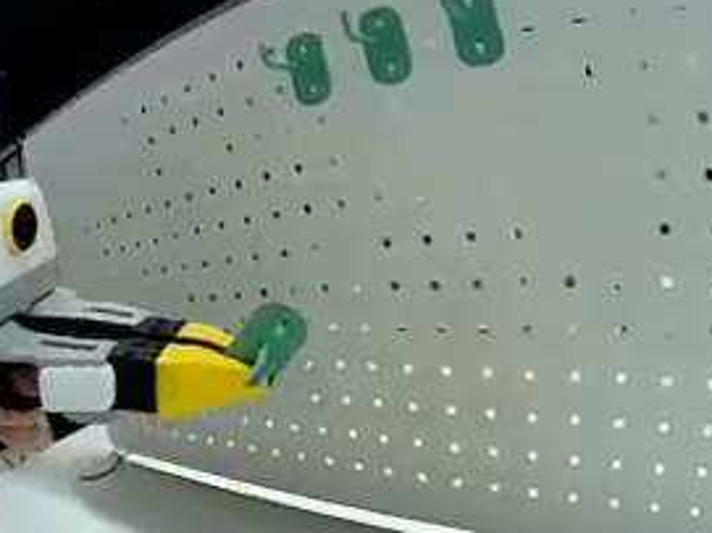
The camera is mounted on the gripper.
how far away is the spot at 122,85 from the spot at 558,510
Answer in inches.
about 17.3 in
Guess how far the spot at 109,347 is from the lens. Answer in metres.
about 0.220 m
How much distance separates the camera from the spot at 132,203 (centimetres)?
about 43.3 cm
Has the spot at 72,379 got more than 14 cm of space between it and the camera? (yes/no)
yes
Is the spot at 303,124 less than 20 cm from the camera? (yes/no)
no
